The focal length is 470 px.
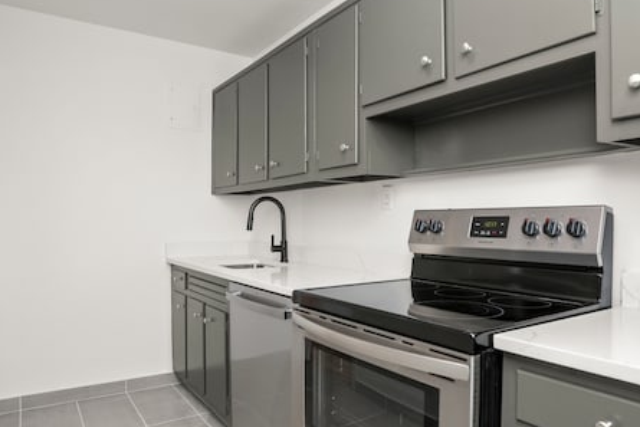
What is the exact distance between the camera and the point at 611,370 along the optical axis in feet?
2.78

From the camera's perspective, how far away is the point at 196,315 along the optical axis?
279cm

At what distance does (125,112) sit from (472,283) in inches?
99.8

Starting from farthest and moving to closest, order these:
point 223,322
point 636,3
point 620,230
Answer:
point 223,322 > point 620,230 > point 636,3

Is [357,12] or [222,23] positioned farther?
[222,23]

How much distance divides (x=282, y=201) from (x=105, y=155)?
3.97ft

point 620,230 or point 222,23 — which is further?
point 222,23

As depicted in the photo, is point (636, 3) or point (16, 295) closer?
point (636, 3)

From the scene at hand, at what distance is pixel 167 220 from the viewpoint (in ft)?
10.8

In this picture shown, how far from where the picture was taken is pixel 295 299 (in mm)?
1677

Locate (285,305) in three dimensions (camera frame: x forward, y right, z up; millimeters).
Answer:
(1838, -136, -363)

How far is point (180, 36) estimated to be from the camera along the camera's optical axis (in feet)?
10.7

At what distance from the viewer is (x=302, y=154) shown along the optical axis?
2.36 meters

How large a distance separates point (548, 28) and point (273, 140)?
5.26ft

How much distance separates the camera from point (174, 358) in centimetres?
322

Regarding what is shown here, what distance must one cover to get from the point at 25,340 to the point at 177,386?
99 centimetres

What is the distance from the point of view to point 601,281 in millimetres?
1381

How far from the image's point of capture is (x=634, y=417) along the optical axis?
2.74 ft

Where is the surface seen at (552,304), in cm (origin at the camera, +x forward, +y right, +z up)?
(142, 71, -28)

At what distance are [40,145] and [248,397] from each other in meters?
2.03

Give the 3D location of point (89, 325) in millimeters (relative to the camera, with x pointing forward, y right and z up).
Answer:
(3022, -1491, -727)

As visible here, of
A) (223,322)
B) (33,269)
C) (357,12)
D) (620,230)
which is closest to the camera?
(620,230)

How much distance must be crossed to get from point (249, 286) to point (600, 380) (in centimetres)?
152
